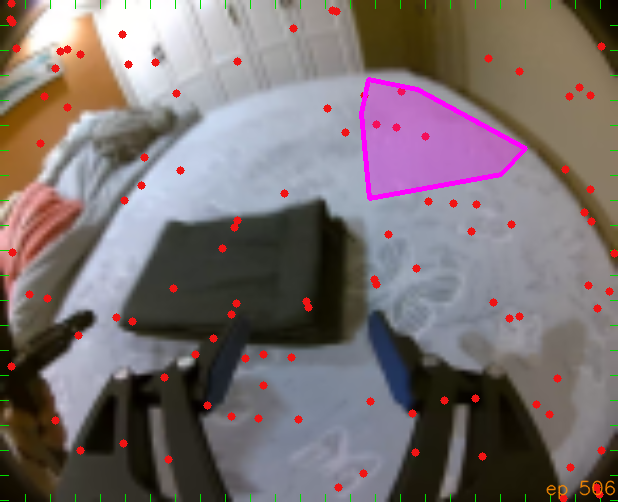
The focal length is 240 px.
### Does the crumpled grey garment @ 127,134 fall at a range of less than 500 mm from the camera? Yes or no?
no

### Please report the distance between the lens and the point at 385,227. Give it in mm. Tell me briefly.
Roughly 290 mm from the viewpoint.

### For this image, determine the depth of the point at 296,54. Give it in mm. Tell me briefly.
Somewhere near 1456 mm.

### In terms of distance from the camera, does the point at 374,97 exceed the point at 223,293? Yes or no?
yes

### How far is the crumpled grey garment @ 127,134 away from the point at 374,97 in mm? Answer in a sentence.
The distance is about 1179 mm.

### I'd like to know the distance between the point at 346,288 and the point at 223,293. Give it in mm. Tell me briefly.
Roughly 133 mm.

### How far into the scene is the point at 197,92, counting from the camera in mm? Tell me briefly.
Around 1721 mm.

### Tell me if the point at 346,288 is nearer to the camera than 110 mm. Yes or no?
no

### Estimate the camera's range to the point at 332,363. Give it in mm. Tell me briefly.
200 mm from the camera.

